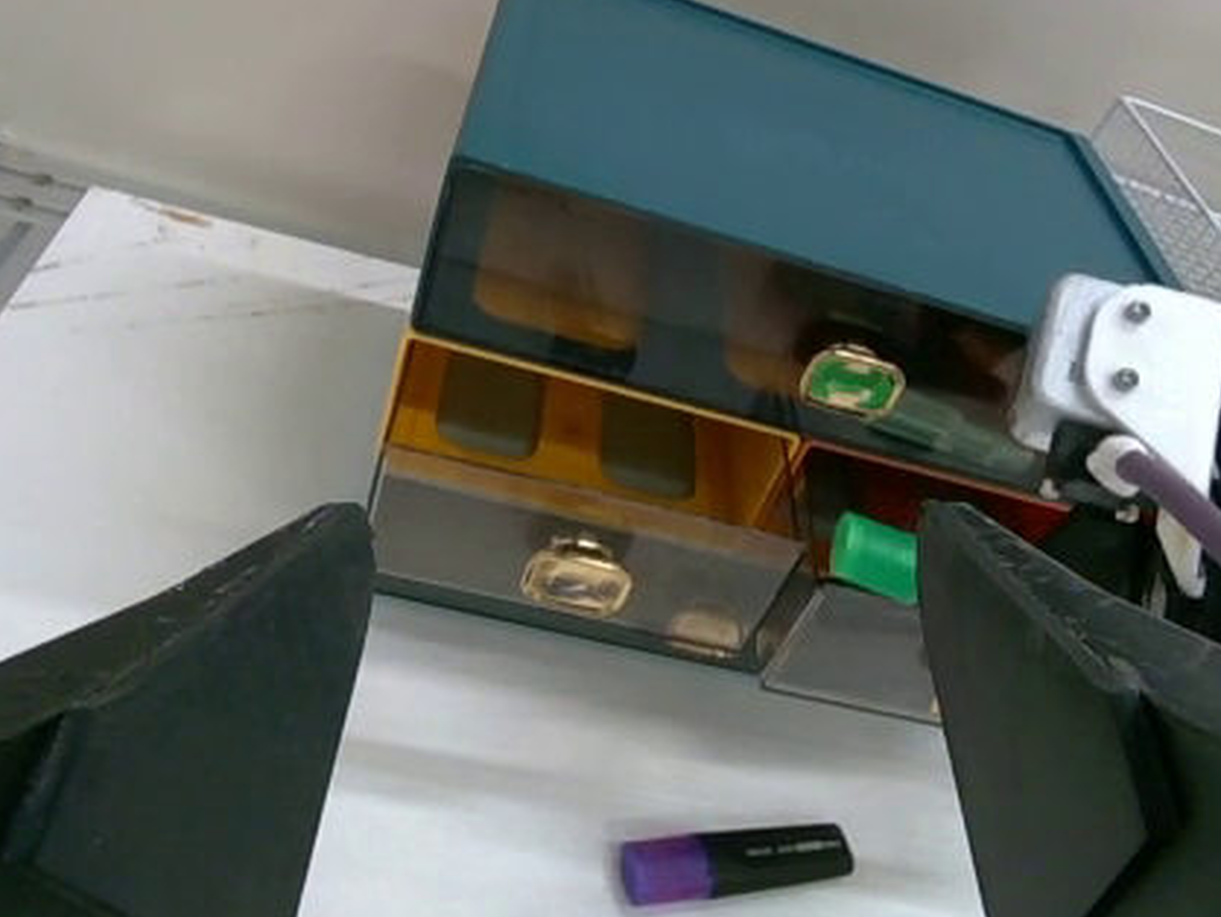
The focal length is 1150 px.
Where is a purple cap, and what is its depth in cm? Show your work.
Pixel: (661, 868)
Opposite edges: (624, 876), (711, 865)
Size in the image = √((711 − 624)² + (876 − 865)²) = 88 px
True size ≈ 3.6 cm
Distance from the camera = focal length × true size / size in the image = 1150 × 3.6 / 88 = 47.0 cm
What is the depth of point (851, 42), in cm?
67.6
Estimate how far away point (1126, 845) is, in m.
0.080
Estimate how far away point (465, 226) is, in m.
0.403
